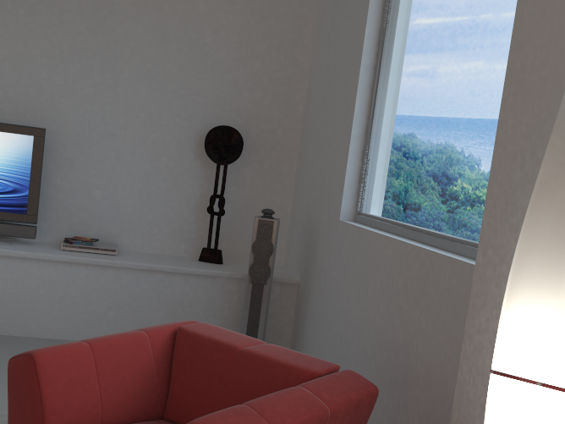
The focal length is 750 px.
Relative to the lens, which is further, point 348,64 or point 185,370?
point 348,64

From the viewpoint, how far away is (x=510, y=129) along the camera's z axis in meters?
2.55

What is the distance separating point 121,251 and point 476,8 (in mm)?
3586

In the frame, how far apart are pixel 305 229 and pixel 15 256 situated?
2.20 m

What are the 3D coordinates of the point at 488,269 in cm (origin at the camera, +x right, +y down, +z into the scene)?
(70, 20, 257)

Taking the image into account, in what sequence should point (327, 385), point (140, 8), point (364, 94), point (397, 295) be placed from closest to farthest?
point (327, 385)
point (397, 295)
point (364, 94)
point (140, 8)

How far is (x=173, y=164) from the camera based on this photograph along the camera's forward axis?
6289 millimetres

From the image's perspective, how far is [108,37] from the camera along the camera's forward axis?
240 inches

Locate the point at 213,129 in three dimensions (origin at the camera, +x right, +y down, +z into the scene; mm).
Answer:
(-562, -666, 6141)

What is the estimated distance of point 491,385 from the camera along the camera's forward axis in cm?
188

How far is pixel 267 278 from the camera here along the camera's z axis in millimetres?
5543

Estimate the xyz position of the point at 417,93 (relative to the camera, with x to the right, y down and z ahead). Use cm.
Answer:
(76, -67, 431)

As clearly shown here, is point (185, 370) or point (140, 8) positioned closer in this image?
point (185, 370)

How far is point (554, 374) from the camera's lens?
1799 mm

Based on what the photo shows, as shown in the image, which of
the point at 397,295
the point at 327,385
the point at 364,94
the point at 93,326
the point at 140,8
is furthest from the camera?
the point at 140,8

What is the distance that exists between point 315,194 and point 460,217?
7.40 feet

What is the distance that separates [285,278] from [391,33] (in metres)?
2.06

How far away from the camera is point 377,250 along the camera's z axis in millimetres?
4257

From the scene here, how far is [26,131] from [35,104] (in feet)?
1.09

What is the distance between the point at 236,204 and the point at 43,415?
12.5 ft

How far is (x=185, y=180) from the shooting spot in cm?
632

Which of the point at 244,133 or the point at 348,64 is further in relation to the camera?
the point at 244,133

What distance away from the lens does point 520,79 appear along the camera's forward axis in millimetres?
2529
